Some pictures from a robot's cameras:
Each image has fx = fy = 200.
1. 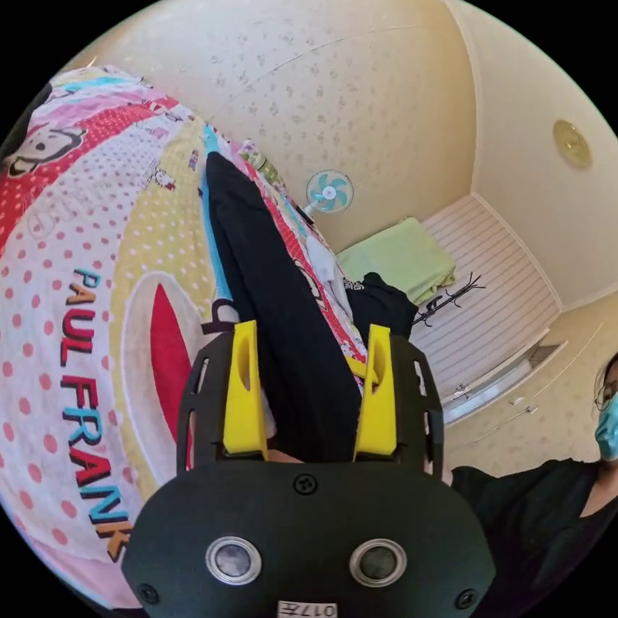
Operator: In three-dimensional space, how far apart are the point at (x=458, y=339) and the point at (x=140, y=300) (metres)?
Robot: 3.0 metres
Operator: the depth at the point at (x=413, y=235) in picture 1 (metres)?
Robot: 2.5 metres
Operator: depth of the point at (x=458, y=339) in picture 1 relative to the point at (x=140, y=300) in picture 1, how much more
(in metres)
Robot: 2.1 metres
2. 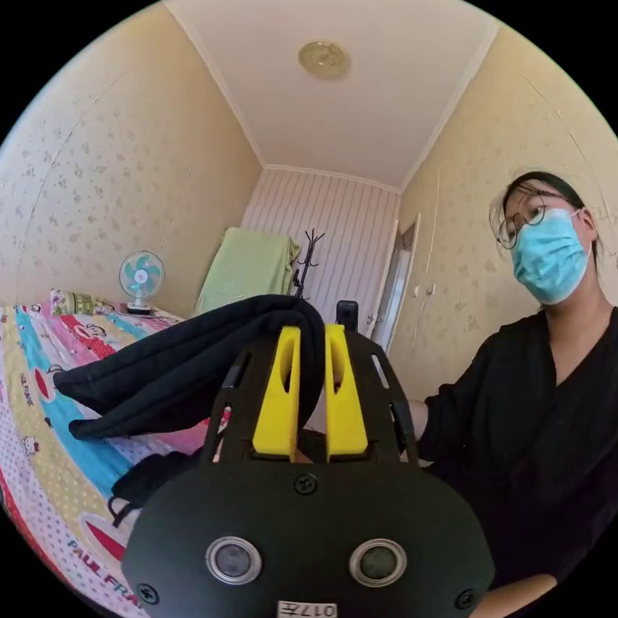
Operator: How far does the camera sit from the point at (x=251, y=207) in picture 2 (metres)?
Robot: 3.1 metres
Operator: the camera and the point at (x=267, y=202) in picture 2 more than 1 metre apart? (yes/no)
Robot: yes
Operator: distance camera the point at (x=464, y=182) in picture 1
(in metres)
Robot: 2.2 metres
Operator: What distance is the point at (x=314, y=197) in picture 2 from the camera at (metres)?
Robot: 3.0 metres
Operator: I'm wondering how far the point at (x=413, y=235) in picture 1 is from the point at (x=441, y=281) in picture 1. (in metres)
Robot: 0.8 metres
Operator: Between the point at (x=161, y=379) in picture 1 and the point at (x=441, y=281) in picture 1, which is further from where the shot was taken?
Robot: the point at (x=441, y=281) in picture 1
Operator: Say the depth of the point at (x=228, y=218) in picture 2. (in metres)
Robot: 2.7 metres
